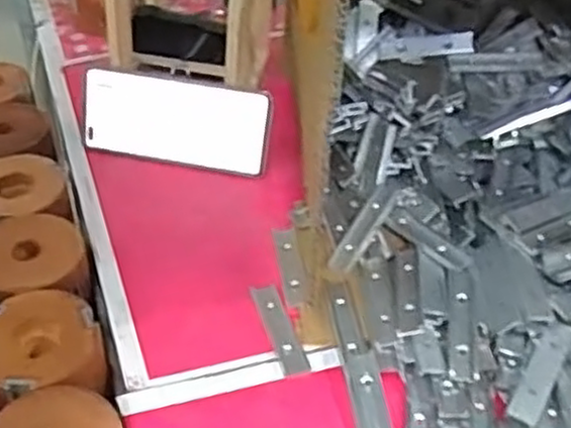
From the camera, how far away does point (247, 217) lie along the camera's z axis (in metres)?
0.58

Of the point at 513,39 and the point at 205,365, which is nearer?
the point at 205,365

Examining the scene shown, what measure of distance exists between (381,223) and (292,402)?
0.16 meters

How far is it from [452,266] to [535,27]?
24.7 cm

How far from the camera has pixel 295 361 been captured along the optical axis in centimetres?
48.3

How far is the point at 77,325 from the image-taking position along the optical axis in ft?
1.49

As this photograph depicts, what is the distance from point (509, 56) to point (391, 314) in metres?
0.27

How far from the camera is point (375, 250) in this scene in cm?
54.0

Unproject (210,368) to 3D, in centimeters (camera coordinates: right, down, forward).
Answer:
(-4.9, 10.1, 47.1)

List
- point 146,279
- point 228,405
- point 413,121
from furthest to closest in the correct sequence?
point 413,121 → point 146,279 → point 228,405

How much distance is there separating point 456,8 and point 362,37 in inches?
3.39

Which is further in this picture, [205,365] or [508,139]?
[508,139]

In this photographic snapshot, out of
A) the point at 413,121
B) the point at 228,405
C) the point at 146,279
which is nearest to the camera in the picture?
the point at 228,405

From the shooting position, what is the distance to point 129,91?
61.0cm

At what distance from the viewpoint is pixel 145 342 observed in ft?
1.57

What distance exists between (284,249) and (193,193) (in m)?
0.10

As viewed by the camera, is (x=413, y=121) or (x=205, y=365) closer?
(x=205, y=365)

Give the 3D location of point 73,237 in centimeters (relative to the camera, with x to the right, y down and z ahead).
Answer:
(-15.2, 1.7, 51.3)

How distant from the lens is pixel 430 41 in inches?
25.39

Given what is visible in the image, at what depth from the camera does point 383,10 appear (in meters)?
0.67

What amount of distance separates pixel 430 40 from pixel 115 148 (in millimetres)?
293

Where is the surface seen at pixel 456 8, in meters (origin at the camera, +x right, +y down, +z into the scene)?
(0.152, -0.184, 0.657)

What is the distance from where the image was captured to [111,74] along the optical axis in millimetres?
602
